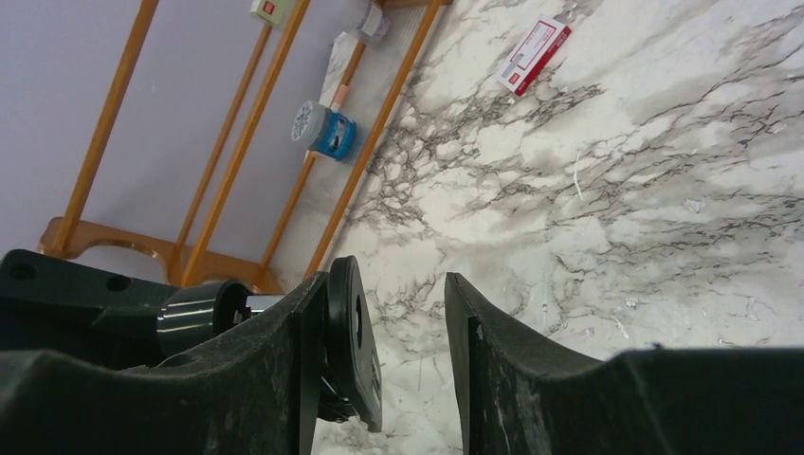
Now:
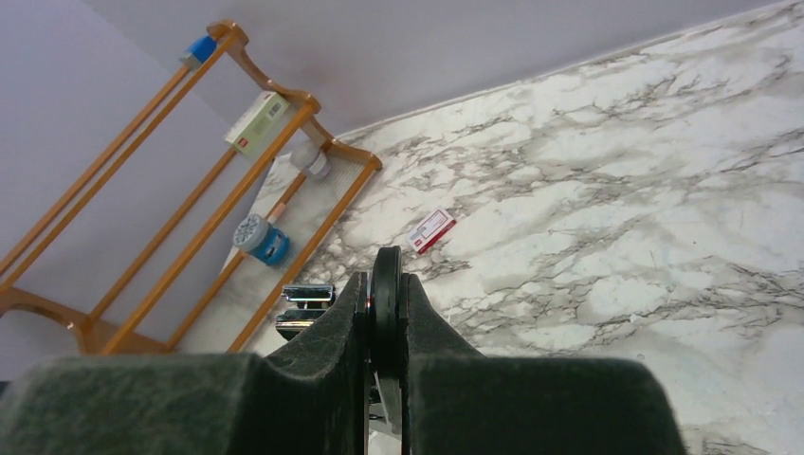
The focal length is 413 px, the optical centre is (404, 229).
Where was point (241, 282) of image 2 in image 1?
[316, 186]
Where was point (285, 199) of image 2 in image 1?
[347, 79]
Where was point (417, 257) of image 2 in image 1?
[516, 100]
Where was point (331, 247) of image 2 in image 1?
[404, 121]
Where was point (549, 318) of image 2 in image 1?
[777, 138]
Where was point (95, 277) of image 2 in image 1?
[172, 204]
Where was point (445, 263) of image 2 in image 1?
[559, 98]
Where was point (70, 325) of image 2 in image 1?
[154, 255]
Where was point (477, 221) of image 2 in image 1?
[606, 17]
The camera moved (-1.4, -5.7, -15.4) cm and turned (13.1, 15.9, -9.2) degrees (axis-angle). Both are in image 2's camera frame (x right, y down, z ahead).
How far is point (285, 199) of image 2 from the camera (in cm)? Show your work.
Match in image 1: (347, 79)
Lens distortion: small
Without the rotation = (347, 79) rotated by (-13.1, -15.9, 9.2) degrees = (248, 156)
Disparity in y = 156 − 199 = -43 px
Pixels from centre = 156 − 229 = -73 px
Depth = (focal length × move down − pixels from centre × move ahead) / disparity = (413 × (-5.7) − (-73) × (-15.4)) / (-43) = (-2354.1 − 1124.2) / (-43) = -3478.3 / (-43) = 80.9 cm
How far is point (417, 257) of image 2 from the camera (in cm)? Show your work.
Match in image 1: (516, 100)
Lens distortion: small
Without the rotation = (516, 100) rotated by (-13.1, -15.9, 9.2) degrees = (407, 210)
Disparity in y = 210 − 257 = -47 px
Pixels from centre = 210 − 229 = -19 px
Depth = (focal length × move down − pixels from centre × move ahead) / disparity = (413 × (-5.7) − (-19) × (-15.4)) / (-47) = (-2354.1 − 292.6) / (-47) = -2646.7 / (-47) = 56.3 cm
